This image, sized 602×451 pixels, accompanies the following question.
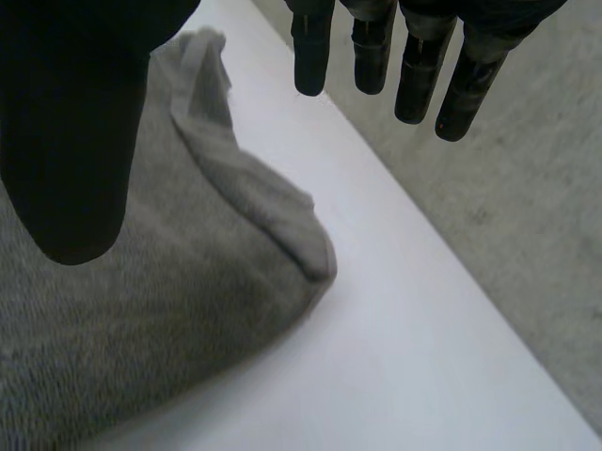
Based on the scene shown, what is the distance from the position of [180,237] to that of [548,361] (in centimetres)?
57.8

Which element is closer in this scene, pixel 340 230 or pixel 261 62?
pixel 340 230

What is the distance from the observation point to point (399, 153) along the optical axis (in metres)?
0.672

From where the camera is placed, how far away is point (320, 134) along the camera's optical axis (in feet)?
1.936

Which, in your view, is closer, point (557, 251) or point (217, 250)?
point (217, 250)

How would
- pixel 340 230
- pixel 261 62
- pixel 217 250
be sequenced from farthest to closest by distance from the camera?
pixel 261 62 > pixel 340 230 > pixel 217 250

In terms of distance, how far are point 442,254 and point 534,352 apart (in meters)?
0.202

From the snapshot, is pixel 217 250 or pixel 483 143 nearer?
pixel 217 250

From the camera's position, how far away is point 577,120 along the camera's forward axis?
19.93 inches

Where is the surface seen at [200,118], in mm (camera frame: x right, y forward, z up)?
(-96, 366, 103)

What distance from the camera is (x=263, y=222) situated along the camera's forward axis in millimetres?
324

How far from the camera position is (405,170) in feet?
2.188

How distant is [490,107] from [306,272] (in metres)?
0.442

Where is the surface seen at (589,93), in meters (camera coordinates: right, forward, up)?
(0.393, 0.495, 0.174)

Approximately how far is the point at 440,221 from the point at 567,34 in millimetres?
314

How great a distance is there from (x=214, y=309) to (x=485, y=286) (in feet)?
1.635

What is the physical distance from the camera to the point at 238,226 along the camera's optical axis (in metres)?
0.317

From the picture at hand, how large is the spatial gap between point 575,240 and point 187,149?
53.5cm

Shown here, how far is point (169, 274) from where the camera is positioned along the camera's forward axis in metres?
0.258

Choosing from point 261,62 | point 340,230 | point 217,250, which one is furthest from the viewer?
point 261,62

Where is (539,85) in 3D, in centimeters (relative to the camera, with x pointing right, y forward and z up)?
(34.9, 52.9, 19.7)

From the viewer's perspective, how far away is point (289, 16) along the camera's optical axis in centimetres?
79.5

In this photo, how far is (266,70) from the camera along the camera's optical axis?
0.628 meters
